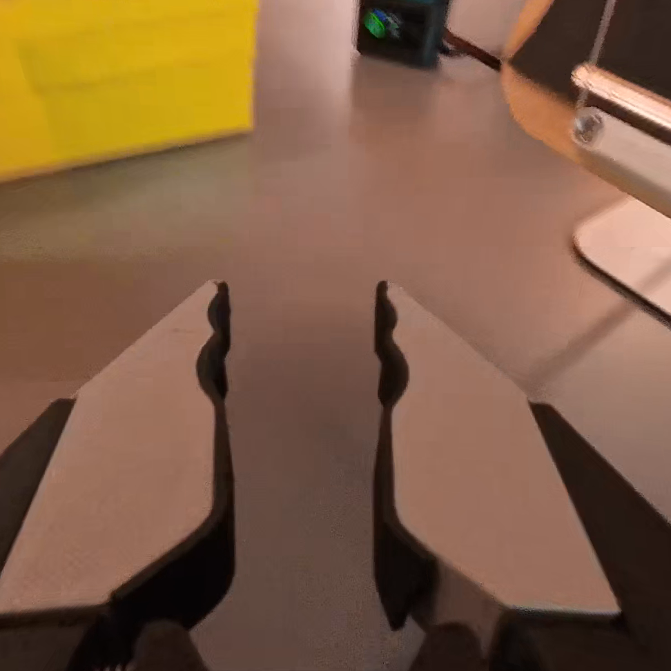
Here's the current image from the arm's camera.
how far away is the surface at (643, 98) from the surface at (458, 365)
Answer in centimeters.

20.1cm.

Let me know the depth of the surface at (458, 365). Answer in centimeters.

10.3cm.

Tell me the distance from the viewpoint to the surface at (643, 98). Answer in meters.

0.240m.

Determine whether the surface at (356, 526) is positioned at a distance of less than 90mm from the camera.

No.

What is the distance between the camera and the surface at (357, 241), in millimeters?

328mm.

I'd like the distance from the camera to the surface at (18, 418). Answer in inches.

9.2in.

